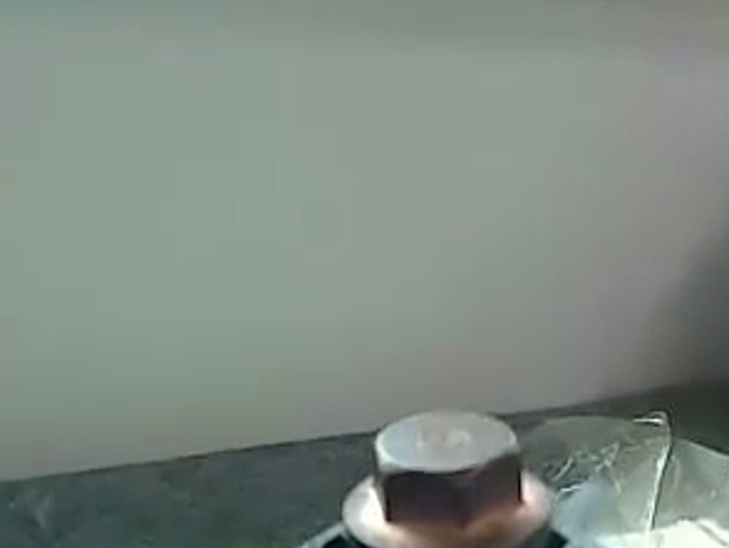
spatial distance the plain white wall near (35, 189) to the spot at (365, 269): 0.16 m
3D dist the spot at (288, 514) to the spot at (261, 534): 0.02 m
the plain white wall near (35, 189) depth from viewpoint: 0.47 m
